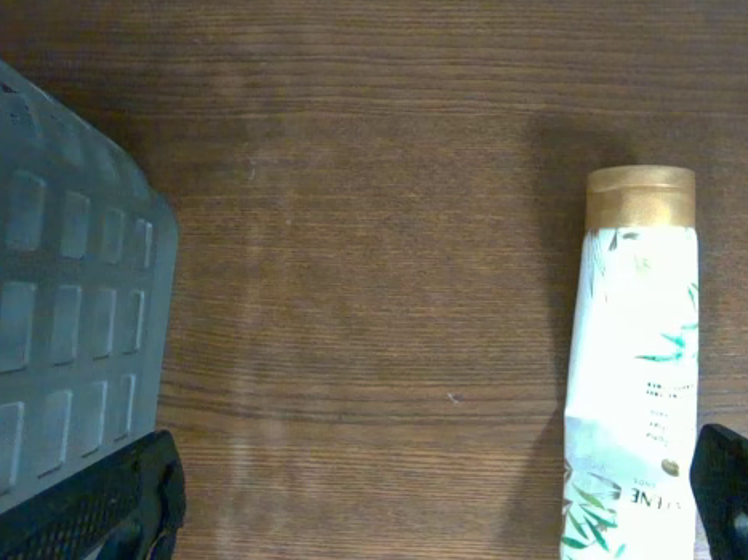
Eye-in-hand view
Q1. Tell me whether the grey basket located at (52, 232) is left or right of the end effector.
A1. left

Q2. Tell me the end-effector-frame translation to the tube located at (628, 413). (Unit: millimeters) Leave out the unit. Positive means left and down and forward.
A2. (-87, 91, 115)

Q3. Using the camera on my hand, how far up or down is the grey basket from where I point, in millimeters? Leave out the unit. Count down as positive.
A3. -10

